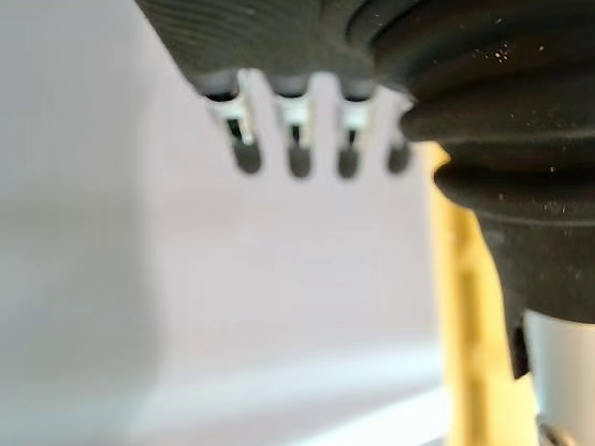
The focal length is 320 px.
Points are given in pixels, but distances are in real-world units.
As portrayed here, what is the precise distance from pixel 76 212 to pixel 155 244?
11.9 centimetres

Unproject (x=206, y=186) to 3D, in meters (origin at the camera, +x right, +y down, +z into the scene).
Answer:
(-0.157, -0.063, 0.576)

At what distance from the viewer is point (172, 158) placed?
554 mm

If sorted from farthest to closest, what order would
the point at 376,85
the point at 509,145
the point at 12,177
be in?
1. the point at 12,177
2. the point at 376,85
3. the point at 509,145

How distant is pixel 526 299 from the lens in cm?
9.2

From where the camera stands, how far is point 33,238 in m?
0.495

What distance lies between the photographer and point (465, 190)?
0.078 metres

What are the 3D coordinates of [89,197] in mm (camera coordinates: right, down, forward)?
(-319, -38, 515)

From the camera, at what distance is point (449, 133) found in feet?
0.219

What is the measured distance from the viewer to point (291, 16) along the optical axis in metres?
0.075

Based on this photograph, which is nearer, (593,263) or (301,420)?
(593,263)

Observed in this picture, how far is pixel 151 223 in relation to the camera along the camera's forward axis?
21.26 inches

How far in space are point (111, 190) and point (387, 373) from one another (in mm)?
632

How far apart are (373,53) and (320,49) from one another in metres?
0.018

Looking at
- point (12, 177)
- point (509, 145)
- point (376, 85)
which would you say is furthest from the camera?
point (12, 177)

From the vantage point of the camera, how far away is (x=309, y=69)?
10.2cm

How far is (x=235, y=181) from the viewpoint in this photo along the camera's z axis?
0.590 m

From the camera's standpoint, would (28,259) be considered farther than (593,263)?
Yes

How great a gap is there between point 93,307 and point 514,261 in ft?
1.905

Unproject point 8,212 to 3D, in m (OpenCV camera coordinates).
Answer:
(-0.421, -0.014, 0.489)

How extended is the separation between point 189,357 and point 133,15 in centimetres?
56.8

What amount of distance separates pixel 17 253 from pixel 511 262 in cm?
62.0
